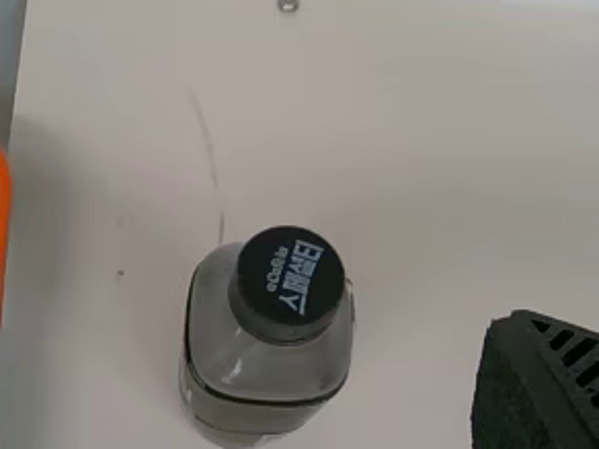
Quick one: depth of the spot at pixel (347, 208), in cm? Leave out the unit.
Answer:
48.5
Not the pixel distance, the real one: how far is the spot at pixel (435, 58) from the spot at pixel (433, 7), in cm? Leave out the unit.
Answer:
4.2
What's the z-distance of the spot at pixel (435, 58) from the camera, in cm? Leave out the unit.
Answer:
54.7
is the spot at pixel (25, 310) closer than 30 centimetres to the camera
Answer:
No
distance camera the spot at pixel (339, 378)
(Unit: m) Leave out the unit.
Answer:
0.309
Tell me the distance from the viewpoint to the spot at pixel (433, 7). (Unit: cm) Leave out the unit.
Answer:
56.4
